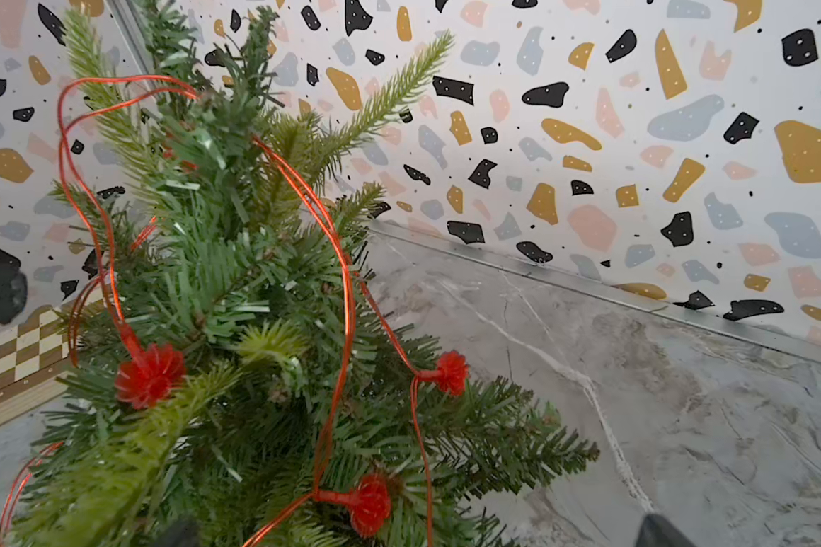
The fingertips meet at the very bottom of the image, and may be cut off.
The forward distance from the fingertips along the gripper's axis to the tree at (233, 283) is 8 centimetres.
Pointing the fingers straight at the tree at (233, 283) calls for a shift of 6 centimetres left and 1 centimetre up.
